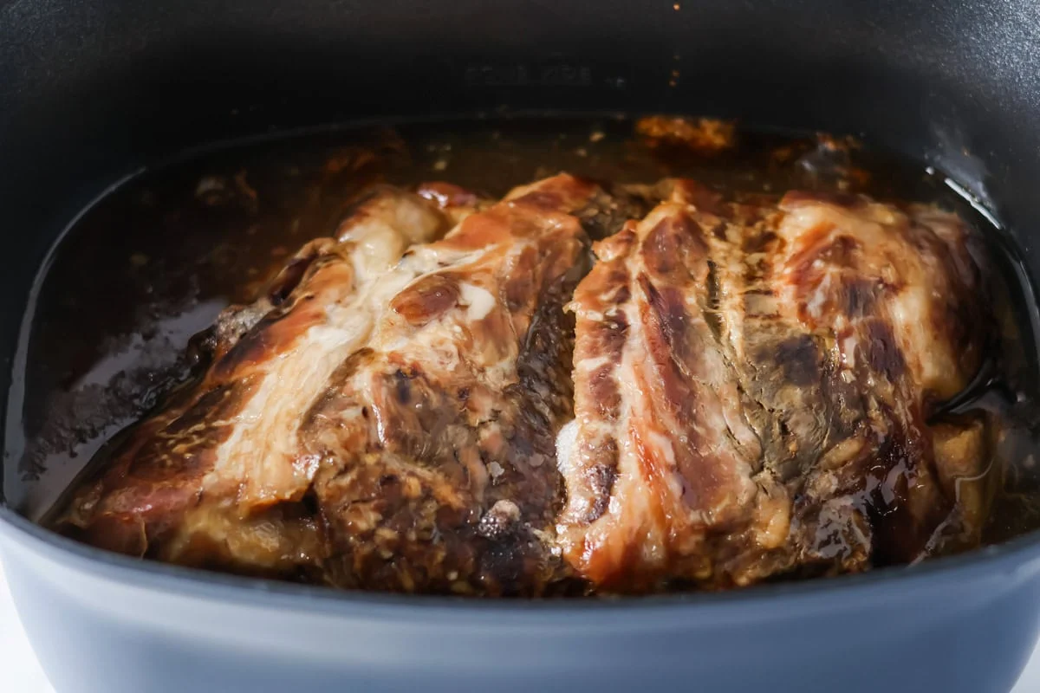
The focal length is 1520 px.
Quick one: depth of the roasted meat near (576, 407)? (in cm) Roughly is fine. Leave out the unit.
37

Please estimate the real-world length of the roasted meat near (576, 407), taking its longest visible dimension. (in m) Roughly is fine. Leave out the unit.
0.23

